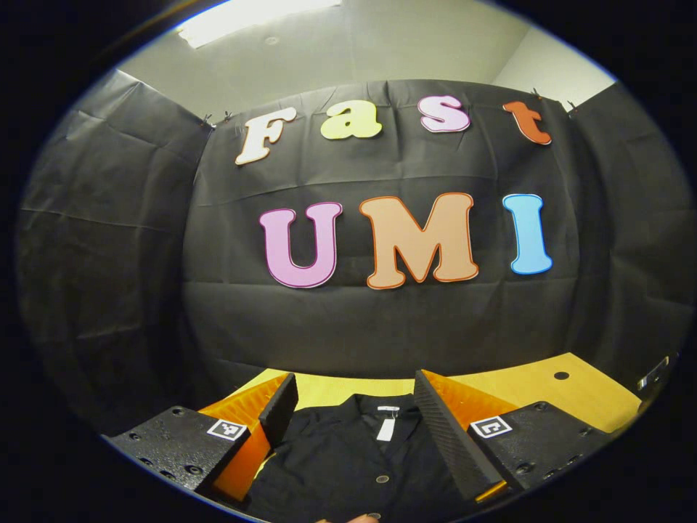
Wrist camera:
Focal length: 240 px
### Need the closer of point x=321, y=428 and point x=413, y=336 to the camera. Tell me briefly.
Point x=321, y=428, I think.

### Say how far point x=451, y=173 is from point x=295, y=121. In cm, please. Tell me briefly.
About 64.6 centimetres, straight-line.

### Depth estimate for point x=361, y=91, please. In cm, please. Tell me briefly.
The depth is 68.6 centimetres.

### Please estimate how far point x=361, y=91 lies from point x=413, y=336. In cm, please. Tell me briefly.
Around 104.1 centimetres, point to point.

